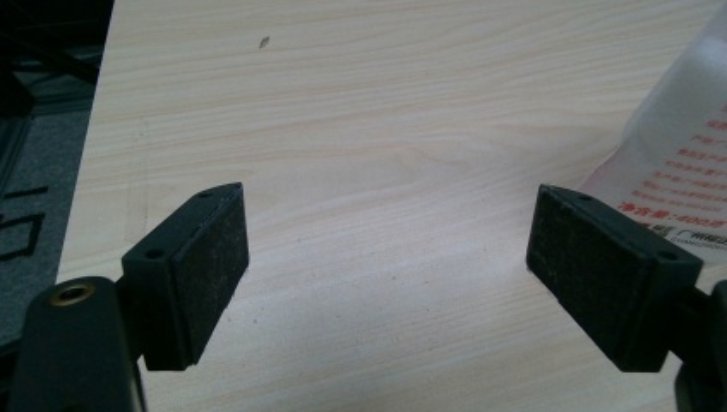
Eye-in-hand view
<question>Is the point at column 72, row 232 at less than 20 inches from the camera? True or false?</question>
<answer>true</answer>
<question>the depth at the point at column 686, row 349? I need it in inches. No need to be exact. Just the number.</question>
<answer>3</answer>
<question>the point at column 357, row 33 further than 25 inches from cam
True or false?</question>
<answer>false</answer>
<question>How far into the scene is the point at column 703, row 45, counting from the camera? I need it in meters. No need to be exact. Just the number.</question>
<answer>0.10</answer>
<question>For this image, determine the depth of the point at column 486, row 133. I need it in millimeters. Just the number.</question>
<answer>224</answer>
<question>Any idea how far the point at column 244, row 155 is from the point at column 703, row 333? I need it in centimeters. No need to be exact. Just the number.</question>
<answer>20</answer>
